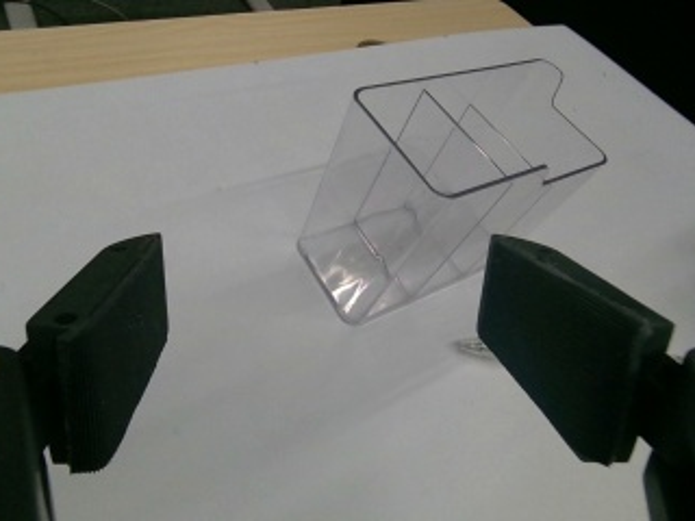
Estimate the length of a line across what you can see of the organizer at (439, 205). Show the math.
Physical span ≈ 15.1 cm
Opposite edges: (299, 242), (556, 106)
Apparent span = sqrt((556 - 299)^2 + (242 - 106)^2) = 291 px
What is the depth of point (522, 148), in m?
0.243
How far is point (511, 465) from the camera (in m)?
0.220
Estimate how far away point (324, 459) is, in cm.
20.3
